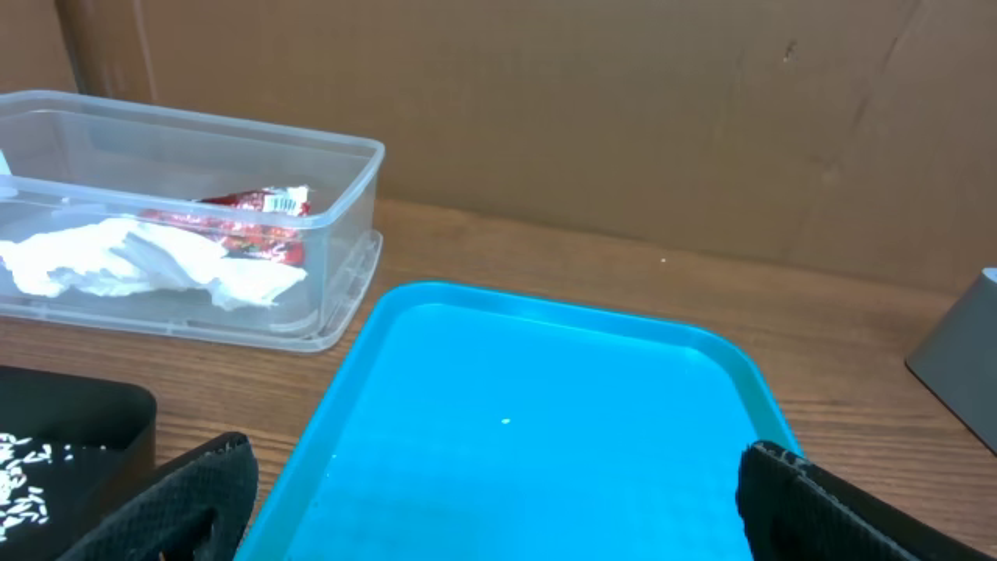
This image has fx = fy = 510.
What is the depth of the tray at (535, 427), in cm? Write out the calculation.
True size ≈ 30.9 cm
Opposite edges: (312, 421), (784, 421)
Size in the image = 784 - 312 = 472 px
Depth = focal length * true size / size in the image = 510 * 30.9 / 472 = 33.4 cm
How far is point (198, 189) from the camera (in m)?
0.459
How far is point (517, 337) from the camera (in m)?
0.407
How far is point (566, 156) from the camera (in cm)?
57.0
